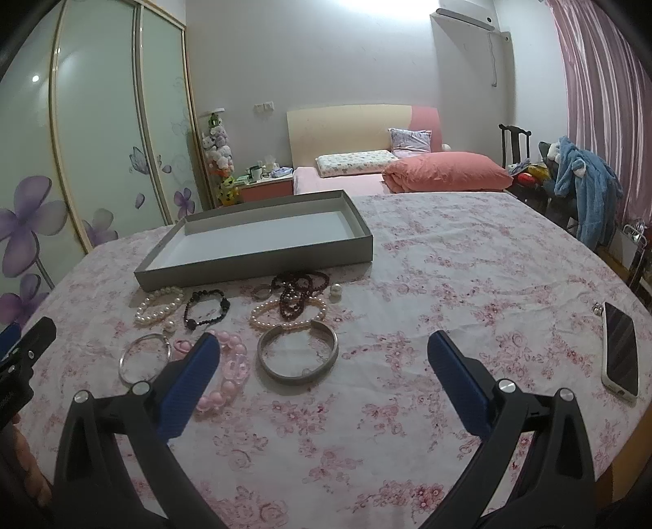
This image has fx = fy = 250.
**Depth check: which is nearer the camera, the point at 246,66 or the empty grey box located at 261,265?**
Should be the empty grey box located at 261,265.

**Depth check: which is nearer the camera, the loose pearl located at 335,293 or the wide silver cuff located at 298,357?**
Should be the wide silver cuff.

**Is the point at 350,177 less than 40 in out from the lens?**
No.

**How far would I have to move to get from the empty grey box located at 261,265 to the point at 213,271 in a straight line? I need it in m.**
That's roughly 0.062 m.

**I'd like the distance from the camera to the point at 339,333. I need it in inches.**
Looks like 8.5 in.

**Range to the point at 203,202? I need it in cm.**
It's about 213.2 cm away.

